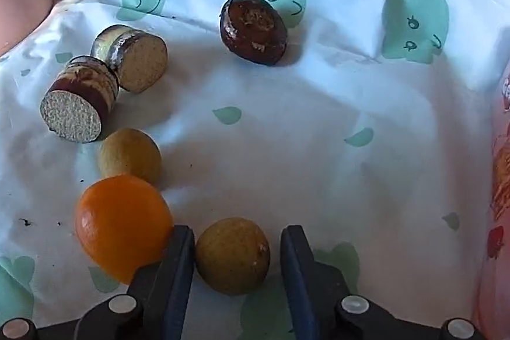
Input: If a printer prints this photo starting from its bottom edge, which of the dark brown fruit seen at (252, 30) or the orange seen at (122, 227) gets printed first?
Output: The orange.
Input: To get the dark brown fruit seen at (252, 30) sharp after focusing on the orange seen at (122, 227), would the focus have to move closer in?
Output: No.
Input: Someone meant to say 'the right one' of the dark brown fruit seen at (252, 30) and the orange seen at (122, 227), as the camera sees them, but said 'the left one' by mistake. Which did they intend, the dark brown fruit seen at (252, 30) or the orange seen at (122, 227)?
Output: The dark brown fruit.
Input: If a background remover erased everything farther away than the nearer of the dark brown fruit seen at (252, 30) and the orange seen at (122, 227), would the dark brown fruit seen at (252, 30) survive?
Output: No.
